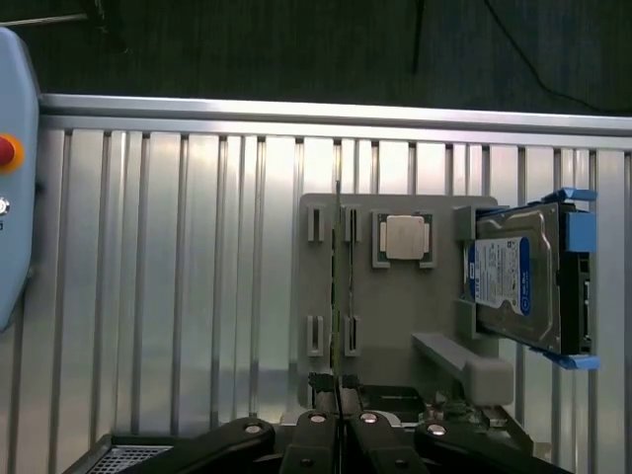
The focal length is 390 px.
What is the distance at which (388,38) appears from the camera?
1.30m

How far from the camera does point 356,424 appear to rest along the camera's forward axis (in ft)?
0.34

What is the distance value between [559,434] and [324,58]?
3.979 feet

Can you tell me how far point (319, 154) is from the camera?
1.340 feet

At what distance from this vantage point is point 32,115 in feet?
1.20

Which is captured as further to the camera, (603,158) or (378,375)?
(603,158)

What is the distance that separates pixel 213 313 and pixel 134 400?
0.385 ft

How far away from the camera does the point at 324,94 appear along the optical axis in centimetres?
127.1

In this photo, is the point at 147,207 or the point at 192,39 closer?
the point at 147,207

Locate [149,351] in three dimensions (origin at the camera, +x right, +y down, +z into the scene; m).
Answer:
(-0.168, 0.111, 0.392)

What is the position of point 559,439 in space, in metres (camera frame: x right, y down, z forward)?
(0.259, 0.211, 0.408)

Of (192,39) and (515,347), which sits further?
(192,39)

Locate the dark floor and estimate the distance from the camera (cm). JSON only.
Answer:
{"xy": [296, 48], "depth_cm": 127.8}

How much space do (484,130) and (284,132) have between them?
0.710 feet

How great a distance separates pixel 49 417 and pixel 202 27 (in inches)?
49.44

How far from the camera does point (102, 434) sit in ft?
1.26

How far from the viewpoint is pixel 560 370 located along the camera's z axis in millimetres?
411

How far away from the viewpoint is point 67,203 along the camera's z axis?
1.294 feet
